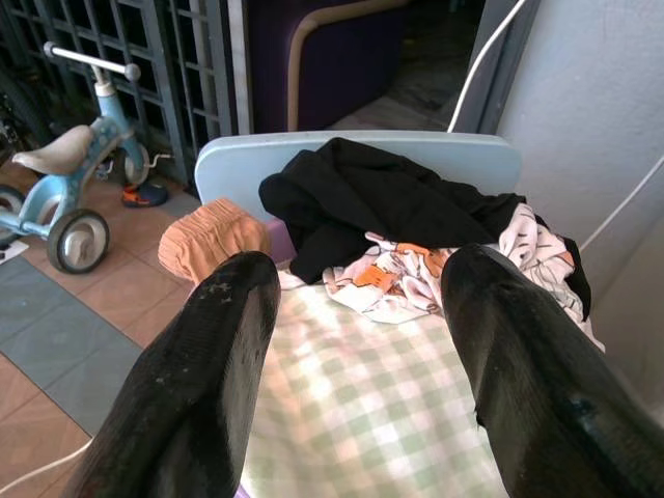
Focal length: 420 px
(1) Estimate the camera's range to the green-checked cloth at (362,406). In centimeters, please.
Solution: 28.2cm
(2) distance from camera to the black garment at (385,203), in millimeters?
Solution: 383mm
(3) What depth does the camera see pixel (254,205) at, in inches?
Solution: 17.6in
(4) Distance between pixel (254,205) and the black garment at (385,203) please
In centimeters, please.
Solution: 14.6cm
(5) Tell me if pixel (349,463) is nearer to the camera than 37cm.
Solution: Yes
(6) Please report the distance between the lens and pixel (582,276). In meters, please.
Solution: 0.365m
